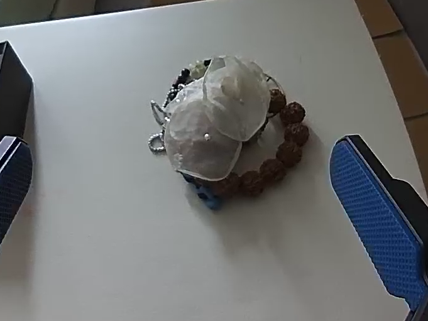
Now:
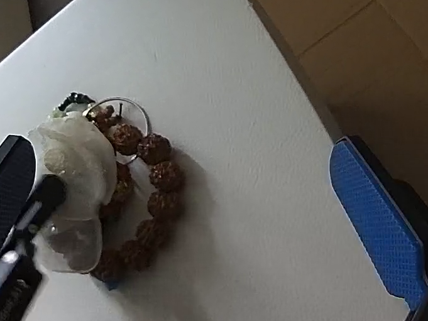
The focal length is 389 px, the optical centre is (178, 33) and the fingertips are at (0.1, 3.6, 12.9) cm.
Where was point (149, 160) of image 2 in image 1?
[289, 119]
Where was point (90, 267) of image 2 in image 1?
[216, 178]
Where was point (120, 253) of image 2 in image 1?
[241, 178]
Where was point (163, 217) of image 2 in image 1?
[287, 160]
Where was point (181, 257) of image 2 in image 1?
[286, 196]
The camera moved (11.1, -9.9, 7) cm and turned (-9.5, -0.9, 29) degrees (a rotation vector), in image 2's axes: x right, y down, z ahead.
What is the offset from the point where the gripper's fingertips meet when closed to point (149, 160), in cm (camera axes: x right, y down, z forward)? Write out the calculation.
Match in image 1: (289, 119)
Lens distortion: small
Without the rotation = (289, 119) rotated by (9.5, 0.9, -29) degrees = (306, -9)
Shift in y = -9 - 160 = -169 px
Pixels from centre = -9 - 33 = -42 px
Depth = (focal length * move down - pixels from centre * move ahead) / shift = (389 * (-9.9) - (-42) * 7) / (-169) = (-3851.1 - (-294)) / (-169) = -3557.1 / (-169) = 21.0 cm
Right of the camera ~ -1.7 cm
Down from the camera ~ 7.2 cm
From the fingertips = (right, down, depth) - fingertips = (-1.7, 7.2, 21.0) - (0.1, 3.6, 12.9) = (-1.8, 3.6, 8.1) cm
Would the fingertips close on that exact spot? no
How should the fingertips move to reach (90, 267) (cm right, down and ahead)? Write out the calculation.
Match in image 1: (216, 178)
Lens distortion: too large to triangulate
Depth by eye ~ 18.2 cm
Right of the camera ~ -4.9 cm
Down from the camera ~ 12.9 cm
From the fingertips = (right, down, depth) - fingertips = (-4.9, 12.9, 18.2) - (0.1, 3.6, 12.9) = (-5.0, 9.3, 5.3) cm
Would the fingertips close on that exact spot? no
